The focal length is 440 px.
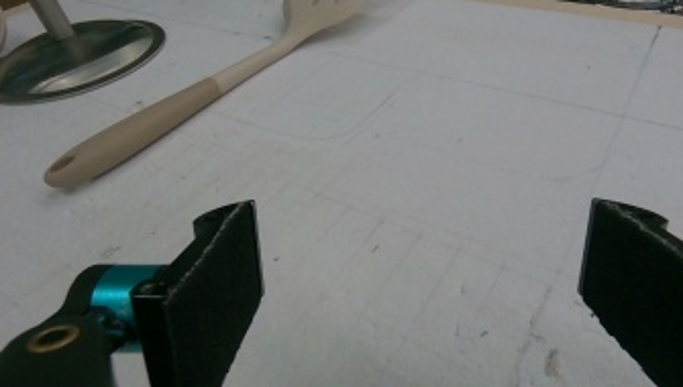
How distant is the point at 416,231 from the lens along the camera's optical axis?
0.200m

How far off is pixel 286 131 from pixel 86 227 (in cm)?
11.8

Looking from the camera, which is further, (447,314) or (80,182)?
(80,182)

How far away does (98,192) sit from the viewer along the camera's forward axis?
0.256m

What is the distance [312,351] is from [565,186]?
14.1 cm

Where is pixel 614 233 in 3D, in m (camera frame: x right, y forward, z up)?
(0.056, 0.086, -0.008)

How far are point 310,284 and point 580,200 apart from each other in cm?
13.0

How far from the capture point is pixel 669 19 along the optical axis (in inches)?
12.31

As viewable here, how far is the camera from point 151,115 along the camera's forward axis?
11.06 inches

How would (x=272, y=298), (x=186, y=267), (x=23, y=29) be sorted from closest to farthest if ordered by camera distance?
(x=186, y=267) → (x=272, y=298) → (x=23, y=29)

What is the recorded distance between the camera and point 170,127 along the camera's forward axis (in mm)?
288

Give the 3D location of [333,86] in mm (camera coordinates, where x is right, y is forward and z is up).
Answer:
(-5, 306, 73)

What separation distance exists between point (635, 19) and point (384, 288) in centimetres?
29.9

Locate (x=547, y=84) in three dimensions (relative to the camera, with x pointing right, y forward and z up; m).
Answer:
(0.130, 0.273, 0.069)

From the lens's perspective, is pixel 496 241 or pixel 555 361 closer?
pixel 555 361

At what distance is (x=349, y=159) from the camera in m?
0.245

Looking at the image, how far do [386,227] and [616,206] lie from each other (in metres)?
0.124

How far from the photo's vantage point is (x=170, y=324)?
2.67 inches

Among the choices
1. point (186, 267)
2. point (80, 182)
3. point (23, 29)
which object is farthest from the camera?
point (23, 29)

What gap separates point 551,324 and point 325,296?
0.088 m

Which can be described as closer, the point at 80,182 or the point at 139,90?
the point at 80,182

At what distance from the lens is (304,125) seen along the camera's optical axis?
276 millimetres

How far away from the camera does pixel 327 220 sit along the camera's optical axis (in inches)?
8.42
